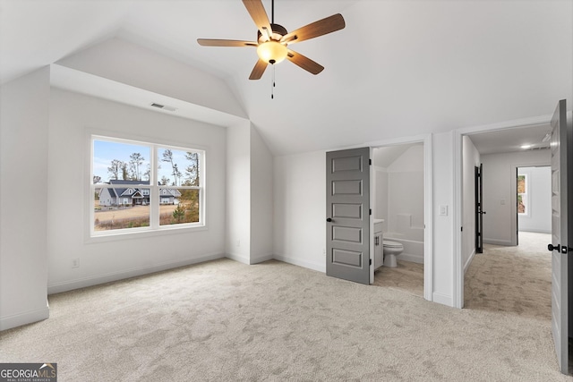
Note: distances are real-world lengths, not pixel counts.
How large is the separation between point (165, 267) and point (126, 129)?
236cm

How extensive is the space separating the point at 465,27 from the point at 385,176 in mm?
3938

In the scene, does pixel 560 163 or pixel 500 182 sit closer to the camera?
pixel 560 163

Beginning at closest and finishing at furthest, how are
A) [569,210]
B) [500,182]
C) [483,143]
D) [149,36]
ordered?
[569,210] < [149,36] < [483,143] < [500,182]

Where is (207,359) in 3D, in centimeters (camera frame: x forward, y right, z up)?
(209, -64, -137)

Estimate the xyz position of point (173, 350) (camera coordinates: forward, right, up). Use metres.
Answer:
(2.20, -0.97, -1.36)

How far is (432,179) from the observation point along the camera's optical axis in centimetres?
330

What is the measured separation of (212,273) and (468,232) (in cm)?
472

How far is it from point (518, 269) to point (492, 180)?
3197mm

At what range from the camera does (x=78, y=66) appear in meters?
2.89

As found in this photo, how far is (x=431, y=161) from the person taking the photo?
329 cm

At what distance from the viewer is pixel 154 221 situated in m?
4.43

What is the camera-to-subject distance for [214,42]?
209 cm

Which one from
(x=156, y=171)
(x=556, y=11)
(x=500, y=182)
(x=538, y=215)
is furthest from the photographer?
(x=538, y=215)

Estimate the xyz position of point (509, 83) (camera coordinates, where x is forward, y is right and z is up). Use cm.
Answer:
(249, 217, 104)

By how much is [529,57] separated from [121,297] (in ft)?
16.5

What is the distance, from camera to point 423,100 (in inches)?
119

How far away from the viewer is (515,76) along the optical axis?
2.43 m

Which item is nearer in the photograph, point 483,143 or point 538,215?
point 483,143

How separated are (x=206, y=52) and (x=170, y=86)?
697 millimetres

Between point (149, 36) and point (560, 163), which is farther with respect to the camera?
point (149, 36)

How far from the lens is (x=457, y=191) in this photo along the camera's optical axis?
3.13 metres

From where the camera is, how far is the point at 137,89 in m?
3.35
